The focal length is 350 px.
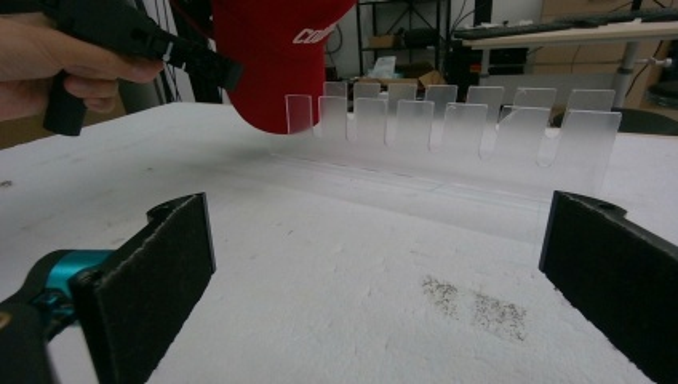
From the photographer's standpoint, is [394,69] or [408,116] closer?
[408,116]

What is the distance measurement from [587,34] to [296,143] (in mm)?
1299

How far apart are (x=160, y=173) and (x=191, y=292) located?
1.058 ft

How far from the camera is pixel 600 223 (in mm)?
75

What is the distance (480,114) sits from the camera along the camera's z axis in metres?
0.24

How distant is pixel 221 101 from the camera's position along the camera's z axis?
4.978 feet

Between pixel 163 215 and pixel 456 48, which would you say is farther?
pixel 456 48

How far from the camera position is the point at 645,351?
2.63 inches

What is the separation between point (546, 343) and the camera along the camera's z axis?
0.15 metres

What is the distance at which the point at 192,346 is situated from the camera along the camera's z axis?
0.16 meters

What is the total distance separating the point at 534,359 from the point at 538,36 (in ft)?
4.58

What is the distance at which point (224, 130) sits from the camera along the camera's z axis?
0.48m

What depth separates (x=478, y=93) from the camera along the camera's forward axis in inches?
11.52

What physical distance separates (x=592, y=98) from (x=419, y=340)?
0.22 m

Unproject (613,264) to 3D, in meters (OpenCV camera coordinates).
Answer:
(0.058, 0.015, 0.072)

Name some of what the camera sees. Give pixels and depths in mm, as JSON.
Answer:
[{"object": "cap", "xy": [275, 64], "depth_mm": 307}, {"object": "rack", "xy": [446, 120], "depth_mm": 257}]

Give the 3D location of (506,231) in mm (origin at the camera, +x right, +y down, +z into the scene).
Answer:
(107, 26, 222)
